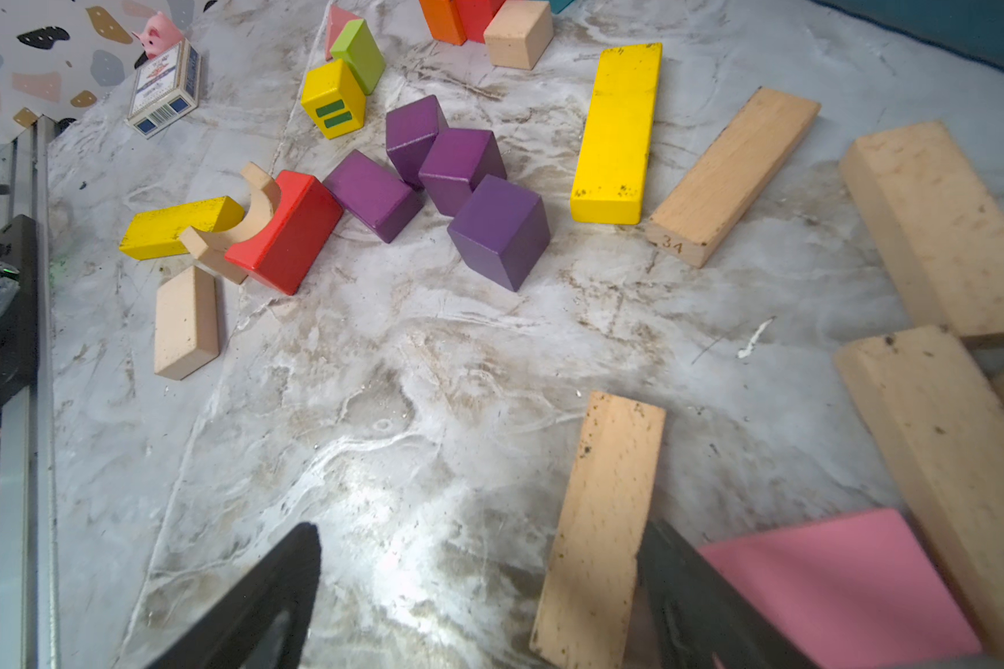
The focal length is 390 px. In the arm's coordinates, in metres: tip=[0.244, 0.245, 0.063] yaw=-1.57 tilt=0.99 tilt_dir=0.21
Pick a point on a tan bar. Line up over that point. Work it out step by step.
Tan bar: pixel (600, 528)
Going straight down, the gripper lands at: (523, 542)
Error right in the image ≈ 0.027 m
Error up in the image ≈ 0.003 m
Image right, in the arm's axes = (cos(yaw), sin(yaw)) = (cos(-1.57), sin(-1.57)) = (0.001, -1.000)
Image up, in the arm's axes = (-sin(yaw), cos(yaw)) = (1.000, 0.001)
Move = error right × image right + error up × image up = 0.027 × (0.001, -1.000) + 0.003 × (1.000, 0.001) = (0.003, -0.027) m
Goal = tip + move = (0.244, 0.245) + (0.003, -0.027) = (0.247, 0.218) m
Distance to move = √(0.003² + (-0.027)²) = 0.027 m
Already lined up (within 0.02 m)? 0.027 ≥ 0.02, so no
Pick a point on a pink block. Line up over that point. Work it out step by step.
Pink block: pixel (833, 581)
Going straight down, the gripper lands at: (523, 542)
Error right in the image ≈ 0.082 m
Error up in the image ≈ -0.008 m
Image right, in the arm's axes = (cos(yaw), sin(yaw)) = (cos(-1.57), sin(-1.57)) = (0.001, -1.000)
Image up, in the arm's axes = (-sin(yaw), cos(yaw)) = (1.000, 0.001)
Move = error right × image right + error up × image up = 0.082 × (0.001, -1.000) + (-0.008) × (1.000, 0.001) = (-0.008, -0.082) m
Goal = tip + move = (0.244, 0.245) + (-0.008, -0.082) = (0.236, 0.163) m
Distance to move = √((-0.008)² + (-0.082)²) = 0.082 m
Already lined up (within 0.02 m)? 0.082 ≥ 0.02, so no
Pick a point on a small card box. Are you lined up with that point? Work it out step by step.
Small card box: pixel (168, 90)
Going straight down, the gripper lands at: (523, 542)
Error right in the image ≈ -0.298 m
Error up in the image ≈ 0.325 m
Image right, in the arm's axes = (cos(yaw), sin(yaw)) = (cos(-1.57), sin(-1.57)) = (0.001, -1.000)
Image up, in the arm's axes = (-sin(yaw), cos(yaw)) = (1.000, 0.001)
Move = error right × image right + error up × image up = -0.298 × (0.001, -1.000) + 0.325 × (1.000, 0.001) = (0.325, 0.298) m
Goal = tip + move = (0.244, 0.245) + (0.325, 0.298) = (0.569, 0.543) m
Distance to move = √(0.325² + 0.298²) = 0.441 m
Lined up (within 0.02 m)? 0.441 ≥ 0.02, so no
